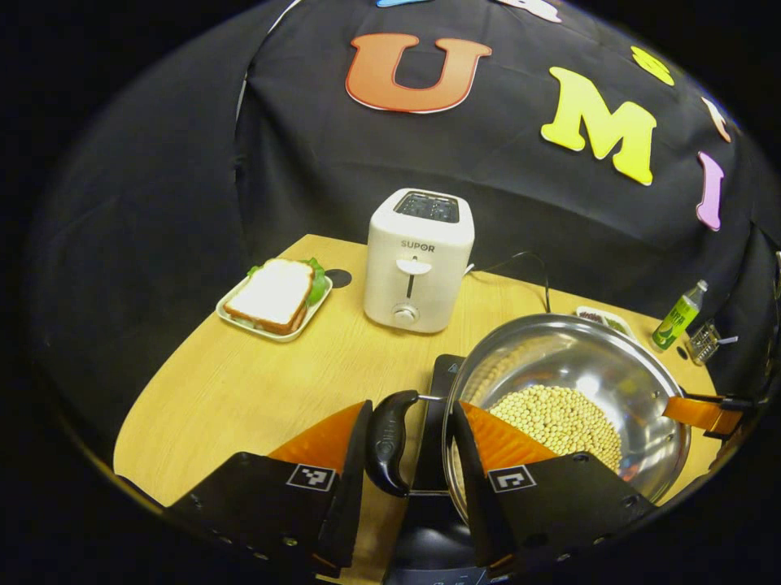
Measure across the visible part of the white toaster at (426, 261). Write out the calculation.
True size ≈ 10.7 cm
Edge pixels: (368, 250), (464, 269)
Apparent size = sqrt((464 - 368)^2 + (269 - 250)^2) = 98 px
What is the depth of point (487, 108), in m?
0.389
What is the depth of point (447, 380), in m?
0.230
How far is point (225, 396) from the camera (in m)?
0.191
